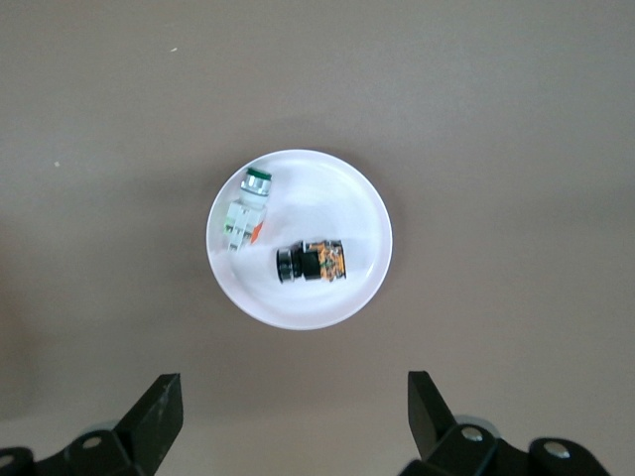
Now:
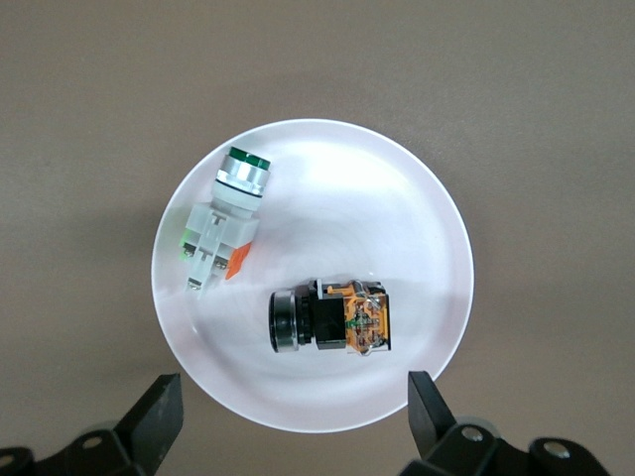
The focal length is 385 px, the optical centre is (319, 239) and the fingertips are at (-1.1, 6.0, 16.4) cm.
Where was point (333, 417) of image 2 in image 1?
[316, 319]
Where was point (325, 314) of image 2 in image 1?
[308, 261]
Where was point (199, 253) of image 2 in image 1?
[235, 230]
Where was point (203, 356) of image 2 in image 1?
[239, 289]
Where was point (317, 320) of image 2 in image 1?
[304, 264]
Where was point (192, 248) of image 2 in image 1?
[231, 227]
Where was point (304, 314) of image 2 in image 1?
[296, 261]
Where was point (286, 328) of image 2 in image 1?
[286, 269]
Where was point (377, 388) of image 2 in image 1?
[340, 302]
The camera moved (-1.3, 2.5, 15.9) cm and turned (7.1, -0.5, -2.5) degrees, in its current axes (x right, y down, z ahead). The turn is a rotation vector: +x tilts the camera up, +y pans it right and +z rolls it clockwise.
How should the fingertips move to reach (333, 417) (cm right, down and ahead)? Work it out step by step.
Same point in image 1: (316, 319)
Lens distortion: small
Corrected for the turn = (316, 319) rotated by (-7.1, 0.5, 2.5) degrees = (315, 370)
Disparity in y = 370 - 417 = -47 px
Pixels from centre = 370 - 239 = 131 px
Depth = (focal length * move down - pixels from centre * move ahead) / disparity = (385 * 2.5 - 131 * 15.9) / (-47) = (962.5 - 2082.9) / (-47) = -1120.4 / (-47) = 23.8 cm
Right of the camera = (x - centre x) * depth / focal length = (333 - 319) * 23.8 / 385 = 0.9 cm
Down from the camera = (y - centre y) * depth / focal length = (417 - 239) * 23.8 / 385 = 11.0 cm
From the fingertips = (right, down, depth) - fingertips = (0.9, 11.0, 23.8) - (-1.1, 6.0, 16.4) = (2.0, 5.0, 7.4) cm
Would closing now pinch that exact spot? no
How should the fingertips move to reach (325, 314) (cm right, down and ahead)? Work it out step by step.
Same point in image 1: (308, 261)
Lens distortion: small
Corrected for the turn = (308, 261) rotated by (-7.1, 0.5, 2.5) degrees = (309, 309)
Disparity in x = 309 - 325 = -16 px
Pixels from centre = 309 - 319 = -10 px
Depth = (focal length * move right - pixels from centre * move ahead) / disparity = (385 * (-1.3) - (-10) * 15.9) / (-16) = (-500.5 - (-159)) / (-16) = -341.5 / (-16) = 21.3 cm
Right of the camera = (x - centre x) * depth / focal length = (325 - 319) * 21.3 / 385 = 0.3 cm
Down from the camera = (y - centre y) * depth / focal length = (314 - 239) * 21.3 / 385 = 4.1 cm
From the fingertips = (right, down, depth) - fingertips = (0.3, 4.1, 21.3) - (-1.1, 6.0, 16.4) = (1.4, -1.9, 4.9) cm
Would closing now pinch that exact spot? no
